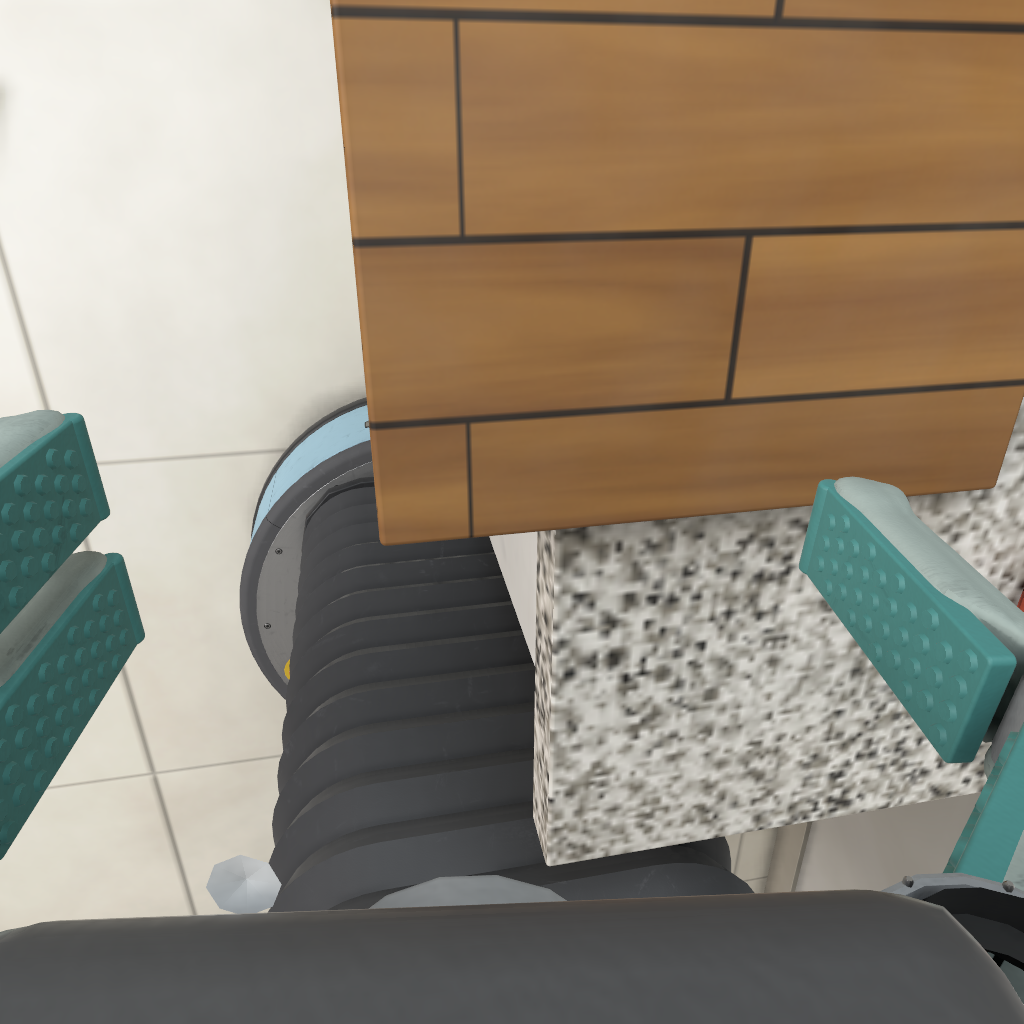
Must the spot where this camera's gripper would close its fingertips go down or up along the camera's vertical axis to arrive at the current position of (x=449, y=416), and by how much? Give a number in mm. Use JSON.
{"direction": "up", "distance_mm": 30}

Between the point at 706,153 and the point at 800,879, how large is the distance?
1.868 m

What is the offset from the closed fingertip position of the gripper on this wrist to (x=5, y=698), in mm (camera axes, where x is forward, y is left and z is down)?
(-33, 60, 22)

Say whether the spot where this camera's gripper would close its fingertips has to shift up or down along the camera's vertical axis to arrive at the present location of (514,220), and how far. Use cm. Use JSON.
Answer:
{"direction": "up", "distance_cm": 8.0}

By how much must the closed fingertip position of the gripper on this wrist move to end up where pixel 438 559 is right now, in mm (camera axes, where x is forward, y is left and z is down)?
(612, 65, 44)

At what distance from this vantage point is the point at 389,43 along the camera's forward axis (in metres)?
0.176

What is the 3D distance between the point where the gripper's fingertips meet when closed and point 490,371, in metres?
0.094

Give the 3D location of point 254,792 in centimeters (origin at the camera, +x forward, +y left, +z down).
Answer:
(141.7, 48.4, 52.7)

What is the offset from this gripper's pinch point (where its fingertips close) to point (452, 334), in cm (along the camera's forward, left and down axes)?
(7.7, 0.9, -5.2)

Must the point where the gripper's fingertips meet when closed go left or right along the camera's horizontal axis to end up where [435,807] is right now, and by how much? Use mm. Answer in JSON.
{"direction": "left", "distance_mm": 42}

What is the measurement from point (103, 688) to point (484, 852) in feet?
1.219

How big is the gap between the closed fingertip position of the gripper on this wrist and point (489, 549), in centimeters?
65.1

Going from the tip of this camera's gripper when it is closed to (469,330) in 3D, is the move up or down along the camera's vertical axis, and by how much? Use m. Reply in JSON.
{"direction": "up", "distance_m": 0.053}

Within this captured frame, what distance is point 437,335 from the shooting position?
0.684 ft

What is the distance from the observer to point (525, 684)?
1.914 ft

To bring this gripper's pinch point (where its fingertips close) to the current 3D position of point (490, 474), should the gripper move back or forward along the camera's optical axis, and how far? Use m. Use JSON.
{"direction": "forward", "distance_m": 0.098}

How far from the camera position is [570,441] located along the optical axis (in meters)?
0.231

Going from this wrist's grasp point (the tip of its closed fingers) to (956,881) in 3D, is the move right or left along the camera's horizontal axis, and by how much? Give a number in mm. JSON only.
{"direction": "right", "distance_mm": 36}

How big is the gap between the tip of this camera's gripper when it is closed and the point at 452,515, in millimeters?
102

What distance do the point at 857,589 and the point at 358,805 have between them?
42.9 cm
